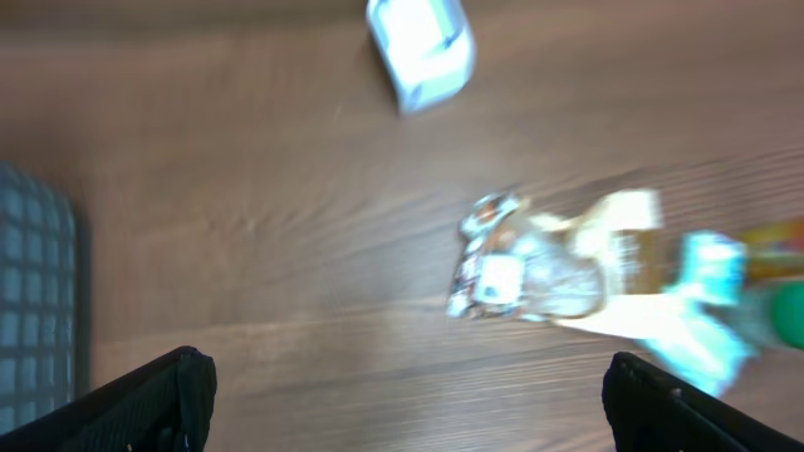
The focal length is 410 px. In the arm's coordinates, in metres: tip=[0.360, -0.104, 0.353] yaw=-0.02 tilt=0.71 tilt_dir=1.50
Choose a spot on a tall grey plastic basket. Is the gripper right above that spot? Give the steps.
Tall grey plastic basket: at (38, 217)
Going straight down, the gripper lands at: (386, 340)
Error right in the picture ≈ -0.328 m
Error up in the picture ≈ 0.107 m
Picture right, in the arm's axes = (cos(yaw), sin(yaw)) = (cos(-0.02), sin(-0.02)) = (1.000, -0.020)
Picture up, in the arm's axes = (-sin(yaw), cos(yaw)) = (0.020, 1.000)
Move = error right * picture right + error up * picture up = -0.328 * (1.000, -0.020) + 0.107 * (0.020, 1.000) = (-0.326, 0.114) m
New position = tip + move = (0.360, -0.104) + (-0.326, 0.114) = (0.034, 0.010) m
Length of the move = sqrt((-0.326)^2 + 0.114^2) = 0.345 m
Lined up (within 0.02 m)? 0.345 >= 0.02, so no
